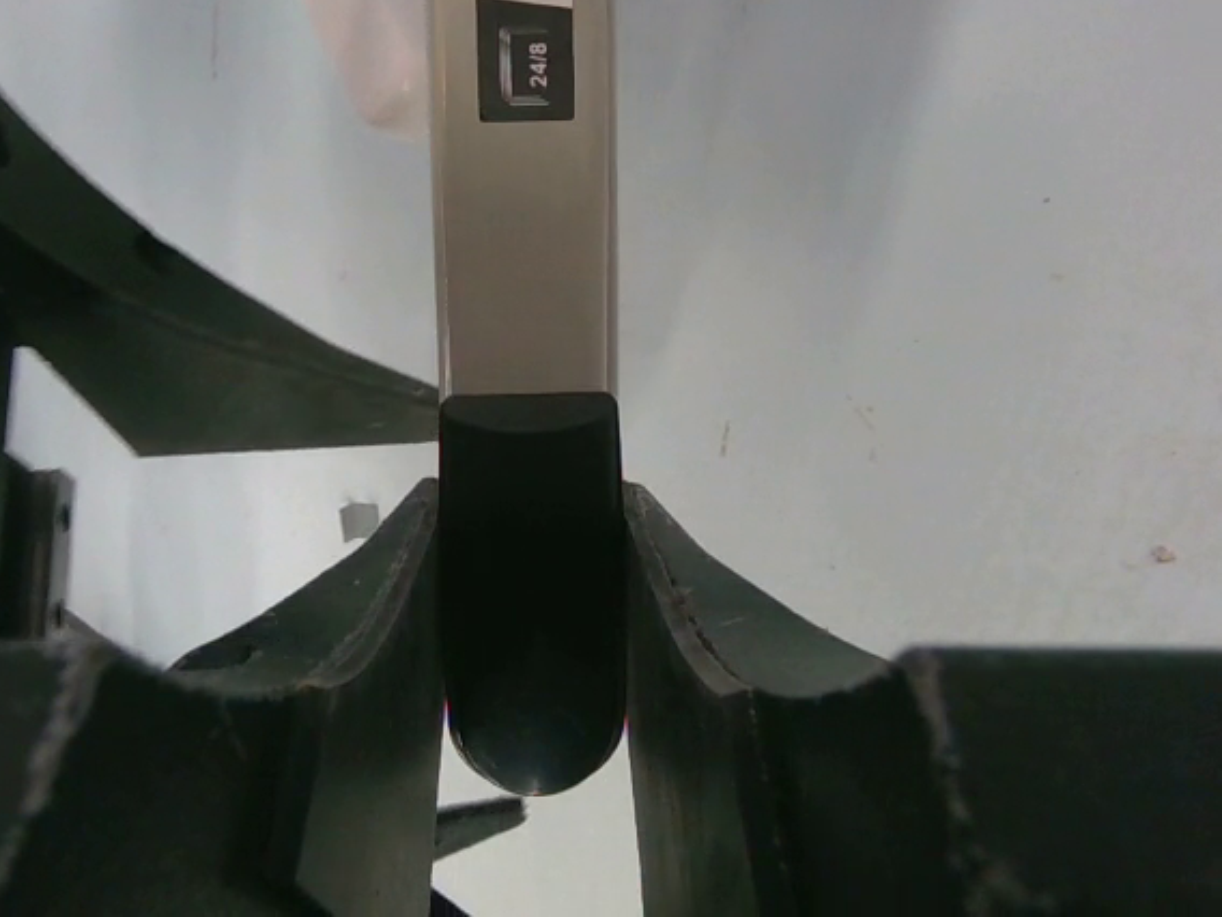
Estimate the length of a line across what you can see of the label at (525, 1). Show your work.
Actual size ≈ 1.3 cm
Edges: (476, 3), (570, 1)
Size in the image = √((570 - 476)² + (3 - 1)²) = 94 px
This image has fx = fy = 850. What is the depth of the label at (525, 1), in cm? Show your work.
Distance from the camera = focal length × actual size / size in the image = 850 × 1.3 / 94 = 11.8 cm
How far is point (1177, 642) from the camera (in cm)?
18.8
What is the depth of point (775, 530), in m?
0.23
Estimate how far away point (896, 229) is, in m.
0.20
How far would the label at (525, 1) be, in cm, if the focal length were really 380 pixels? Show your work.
Distance from the camera = focal length × actual size / size in the image = 380 × 1.3 / 94 = 5.3 cm
